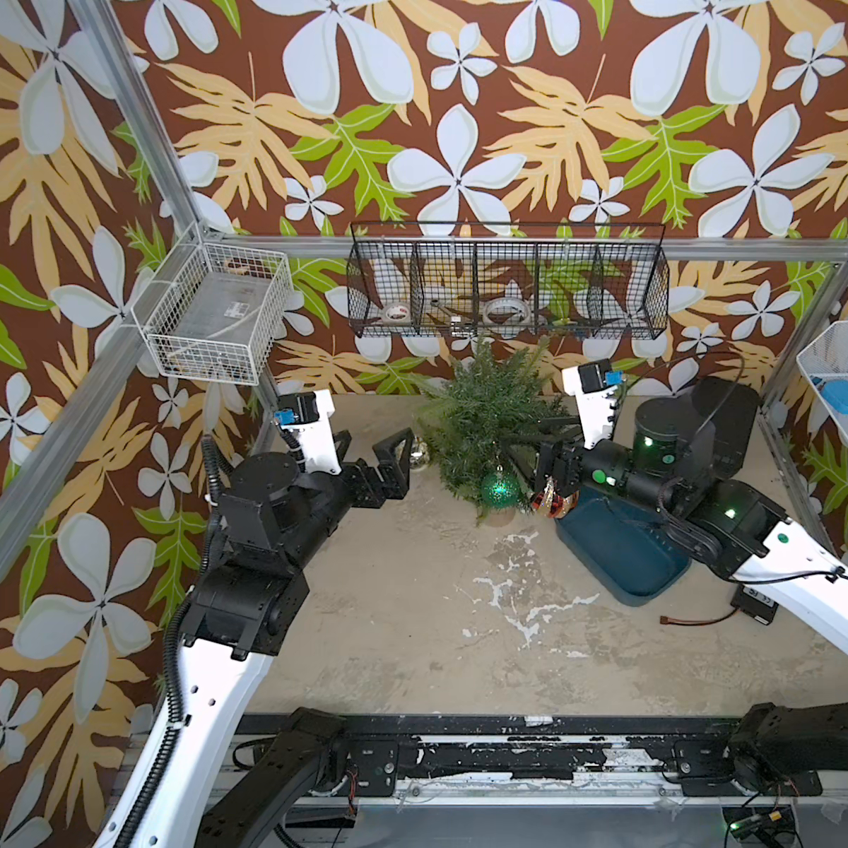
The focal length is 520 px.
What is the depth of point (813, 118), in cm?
80.3
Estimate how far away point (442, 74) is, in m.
0.755
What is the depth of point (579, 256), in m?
0.952
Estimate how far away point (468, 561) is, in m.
0.977
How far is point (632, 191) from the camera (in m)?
0.886
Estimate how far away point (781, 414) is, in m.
1.237
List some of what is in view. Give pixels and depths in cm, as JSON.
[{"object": "black base rail", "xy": [381, 756], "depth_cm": 76.4}, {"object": "white wire square basket", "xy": [217, 311], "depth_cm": 87.5}, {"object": "blue object in basket", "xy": [844, 396], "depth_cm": 87.7}, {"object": "aluminium corner frame post", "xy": [111, 46], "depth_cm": 70.9}]
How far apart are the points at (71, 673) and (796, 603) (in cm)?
84.9
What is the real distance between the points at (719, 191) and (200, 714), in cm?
102.1
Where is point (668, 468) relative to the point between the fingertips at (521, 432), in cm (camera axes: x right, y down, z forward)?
13.2, 4.1, -15.3
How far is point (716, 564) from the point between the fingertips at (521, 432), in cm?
26.8
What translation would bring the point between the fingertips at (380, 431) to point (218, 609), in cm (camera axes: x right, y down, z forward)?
-9.5, 16.1, -20.1
